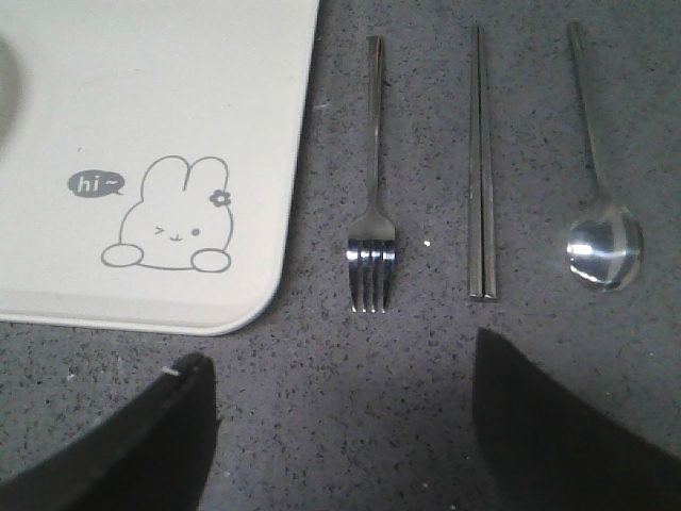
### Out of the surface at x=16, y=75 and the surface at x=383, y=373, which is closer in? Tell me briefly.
The surface at x=383, y=373 is closer to the camera.

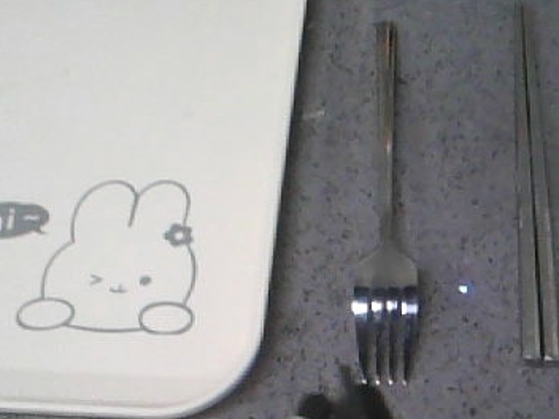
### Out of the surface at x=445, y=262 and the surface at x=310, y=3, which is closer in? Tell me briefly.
The surface at x=445, y=262 is closer to the camera.

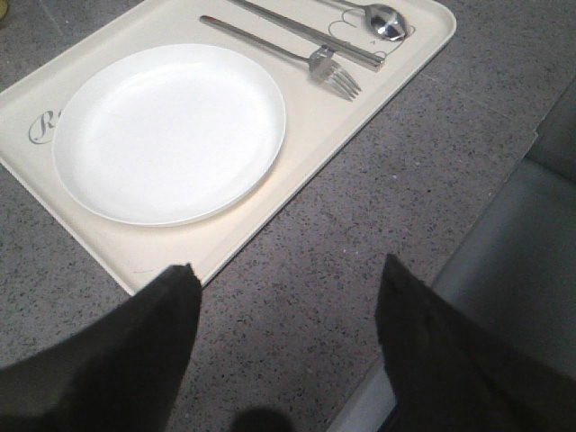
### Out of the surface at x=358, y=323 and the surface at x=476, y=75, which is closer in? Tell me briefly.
The surface at x=358, y=323 is closer to the camera.

